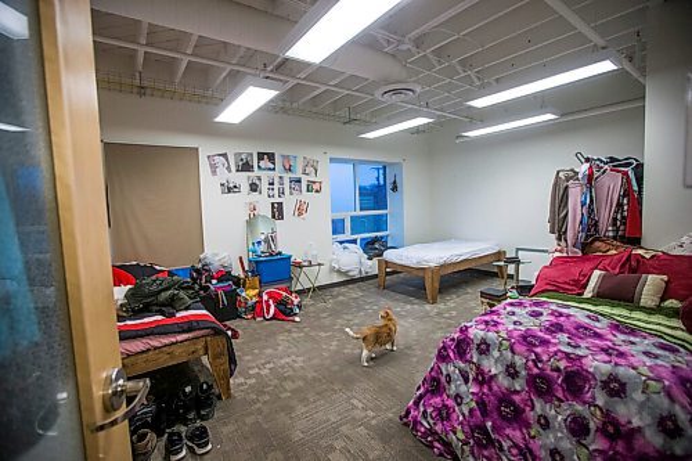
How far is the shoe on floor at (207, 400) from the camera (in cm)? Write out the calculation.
Edges: (207, 381), (205, 420)
Actual size across the line of sight ≈ 26.7 cm
Size in the image = √((207 − 205)² + (420 − 381)²) = 39 px
Focal length ≈ 320 px
Distance = focal length × actual size ÷ size in the image = 320 × 26.7 ÷ 39 = 219.1 cm
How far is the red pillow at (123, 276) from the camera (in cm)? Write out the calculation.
Edges: (112, 279), (136, 279)
Actual size across the line of sight ≈ 23.6 cm
Size in the image = 136 − 112 = 24 px
Distance = focal length × actual size ÷ size in the image = 320 × 23.6 ÷ 24 = 314.7 cm
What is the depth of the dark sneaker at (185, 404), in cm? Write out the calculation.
Edges: (184, 385), (187, 425)
Actual size across the line of sight ≈ 26.2 cm
Size in the image = √((187 − 184)² + (425 − 385)²) = 40 px
Distance = focal length × actual size ÷ size in the image = 320 × 26.2 ÷ 40 = 209.6 cm
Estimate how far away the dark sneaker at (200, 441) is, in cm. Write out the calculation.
Edges: (198, 423), (198, 455)
Actual size across the line of sight ≈ 18.3 cm
Size in the image = 455 − 423 = 32 px
Distance = focal length × actual size ÷ size in the image = 320 × 18.3 ÷ 32 = 183.0 cm
